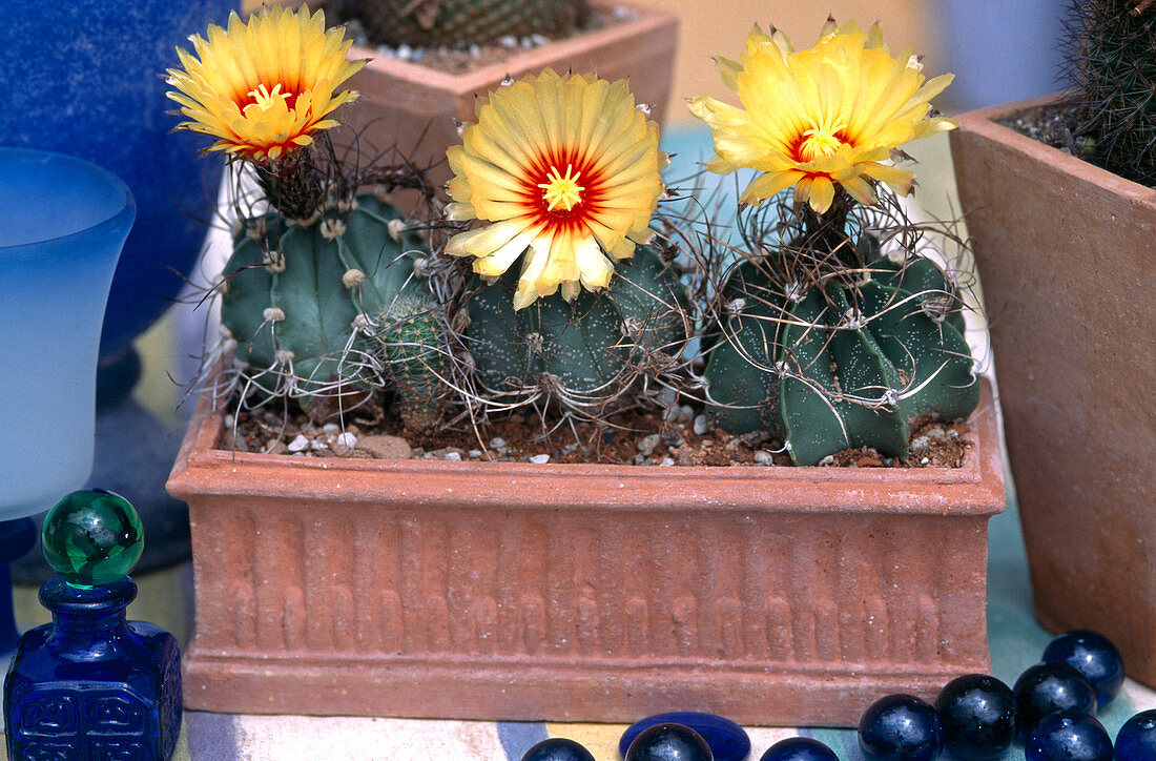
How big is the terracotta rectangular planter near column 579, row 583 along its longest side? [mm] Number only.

239

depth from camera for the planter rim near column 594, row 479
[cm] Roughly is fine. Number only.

56

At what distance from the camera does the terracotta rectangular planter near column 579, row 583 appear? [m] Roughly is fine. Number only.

0.57

